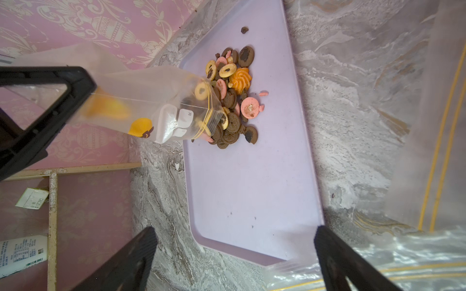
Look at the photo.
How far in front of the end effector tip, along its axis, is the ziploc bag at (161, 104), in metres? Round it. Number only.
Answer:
0.11
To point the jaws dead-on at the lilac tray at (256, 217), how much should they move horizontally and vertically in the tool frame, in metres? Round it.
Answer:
0.03 to the right, 0.12 down
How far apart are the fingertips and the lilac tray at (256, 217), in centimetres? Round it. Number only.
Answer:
17
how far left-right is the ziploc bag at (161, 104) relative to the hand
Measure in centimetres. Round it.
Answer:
8 to the left
